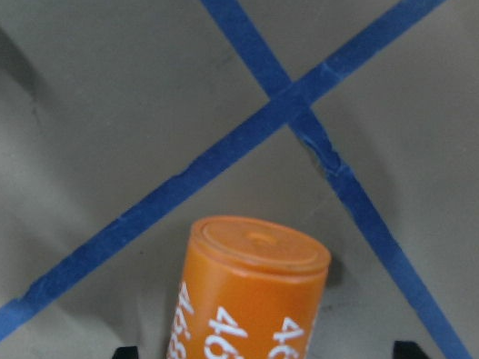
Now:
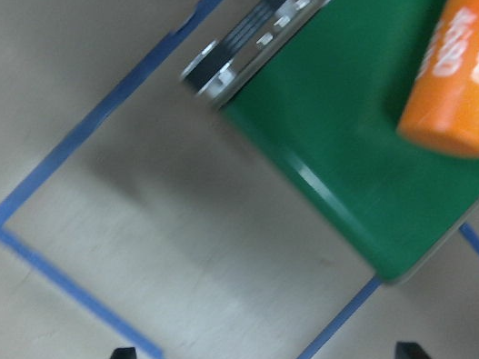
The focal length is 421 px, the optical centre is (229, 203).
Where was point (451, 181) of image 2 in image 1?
out of view
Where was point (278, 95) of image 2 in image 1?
out of view
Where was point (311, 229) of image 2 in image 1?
out of view
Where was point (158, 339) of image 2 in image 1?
[475, 337]
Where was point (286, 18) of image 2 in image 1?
out of view
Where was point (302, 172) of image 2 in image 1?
out of view
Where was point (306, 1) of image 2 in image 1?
out of view
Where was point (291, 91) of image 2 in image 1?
out of view
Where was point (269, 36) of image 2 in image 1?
out of view
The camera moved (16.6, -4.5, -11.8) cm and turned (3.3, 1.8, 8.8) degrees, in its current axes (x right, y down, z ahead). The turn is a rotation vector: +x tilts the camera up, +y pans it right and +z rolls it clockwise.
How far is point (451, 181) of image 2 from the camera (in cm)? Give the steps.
In image 1: out of view, so can't triangulate
Depth ≈ 25.0 cm
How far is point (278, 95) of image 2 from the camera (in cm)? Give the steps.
In image 1: out of view, so can't triangulate
Depth ≈ 22.3 cm
